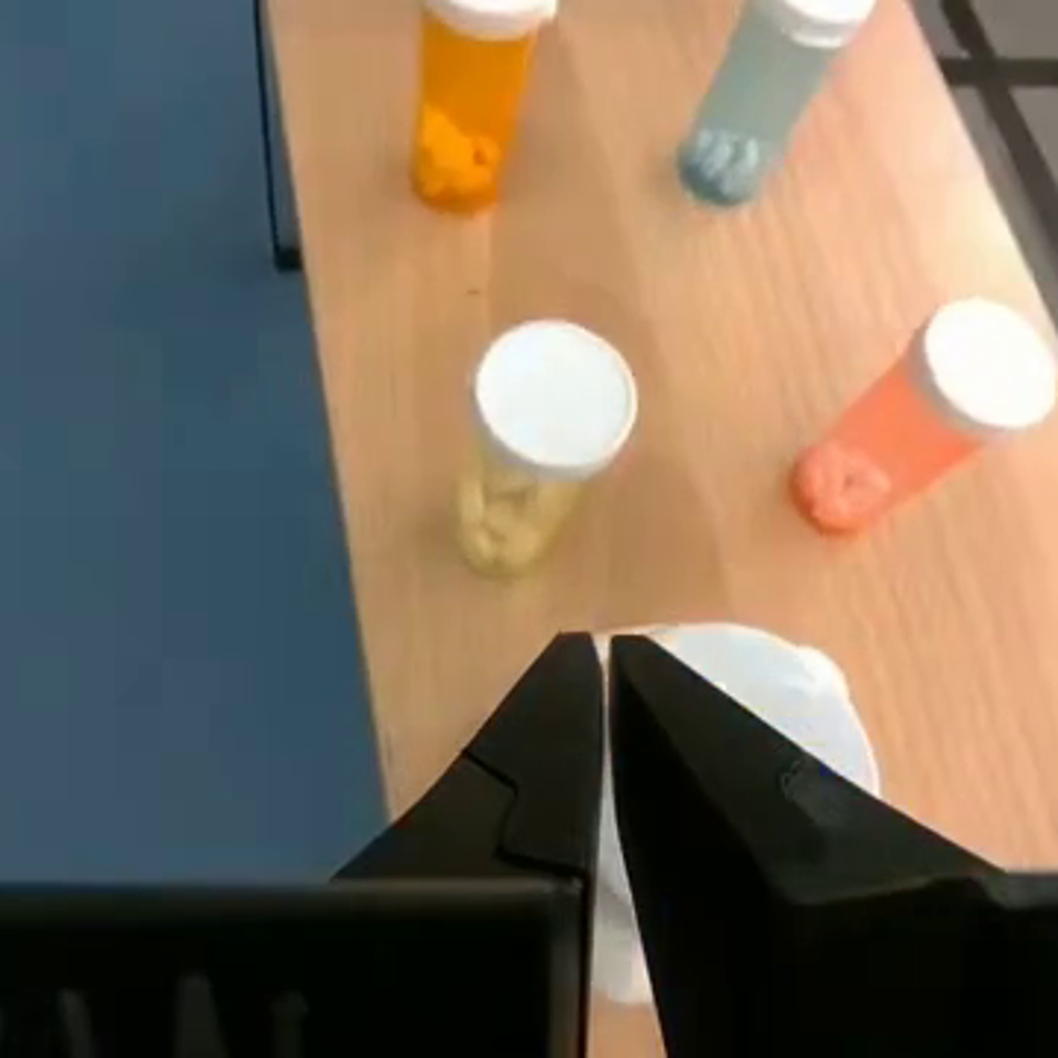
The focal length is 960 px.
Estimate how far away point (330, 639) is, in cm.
34.2
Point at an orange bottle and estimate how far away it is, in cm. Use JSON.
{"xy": [971, 383], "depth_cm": 16.8}
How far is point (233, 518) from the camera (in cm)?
35.2
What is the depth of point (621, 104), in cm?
26.1
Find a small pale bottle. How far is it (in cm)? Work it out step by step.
Location: (553, 383)
Edge pixels: (477, 441), (611, 460)
Apparent size = sqrt((611 - 477)^2 + (460 - 441)^2) = 135 px
Physical size ≈ 2.1 cm
Distance from the camera = focal length * physical size / apparent size = 960 * 2.1 / 135 = 14.9 cm
